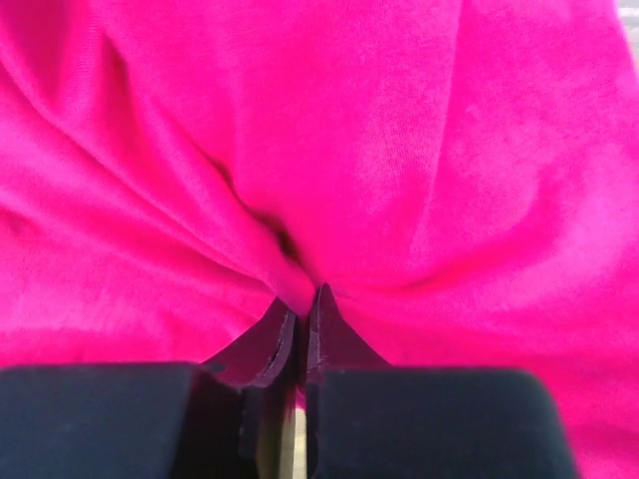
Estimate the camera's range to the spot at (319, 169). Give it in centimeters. Its depth is about 12 cm.
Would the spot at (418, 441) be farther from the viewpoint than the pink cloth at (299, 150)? no
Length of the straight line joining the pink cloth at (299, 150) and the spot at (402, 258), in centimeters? Close to 5 cm.
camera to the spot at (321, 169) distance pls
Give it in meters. Depth: 0.12 m.
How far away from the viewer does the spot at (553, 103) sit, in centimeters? About 12 cm.
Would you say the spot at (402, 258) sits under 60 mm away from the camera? no
